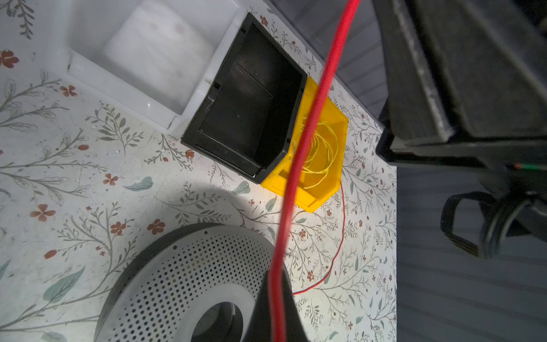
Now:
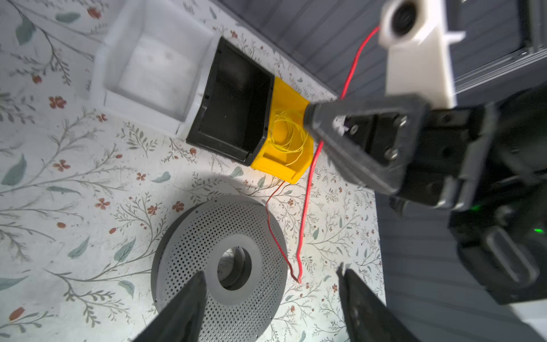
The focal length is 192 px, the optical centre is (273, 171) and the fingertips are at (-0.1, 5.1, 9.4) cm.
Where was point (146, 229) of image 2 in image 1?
[103, 256]
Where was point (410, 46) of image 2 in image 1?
out of view
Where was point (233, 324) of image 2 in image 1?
out of view
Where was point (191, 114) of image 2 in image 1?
[192, 106]
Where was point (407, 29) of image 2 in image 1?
out of view
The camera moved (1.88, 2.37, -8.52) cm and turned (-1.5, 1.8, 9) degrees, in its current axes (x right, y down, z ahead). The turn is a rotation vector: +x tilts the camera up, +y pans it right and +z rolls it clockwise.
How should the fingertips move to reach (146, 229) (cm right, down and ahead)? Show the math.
In image 1: (103, 256)
Lens distortion: small
With the camera's turn undone = (103, 256) rotated by (1.5, -1.8, -9) degrees = (110, 279)
Parallax in y = 279 - 229 = 50 px
Pixels from centre = 279 - 171 = 108 px
Depth = (focal length × move down - pixels from centre × move ahead) / parallax = (192 × 2.37 - 108 × (-8.52)) / 50 = (455.04 - (-920.16)) / 50 = 1375.2 / 50 = 27.5 cm
Right of the camera ≈ -18.2 cm
Down from the camera ≈ 7.9 cm
Offset = (right, down, depth) - fingertips = (-18.2, 7.9, 27.5) - (-0.1, 5.1, 9.4) = (-18.1, 2.8, 18.1) cm
Would the fingertips close on that exact spot? no
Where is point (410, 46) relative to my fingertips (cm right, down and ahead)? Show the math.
In image 1: out of view, so can't triangulate
Depth by eye ≈ 14.4 cm
Right of the camera ≈ 10.3 cm
Down from the camera ≈ -8.8 cm
Offset = (right, down, depth) - fingertips = (10.3, -8.8, 14.4) - (-0.1, 5.1, 9.4) = (10.4, -13.9, 5.0) cm
Would the fingertips close on that exact spot? no
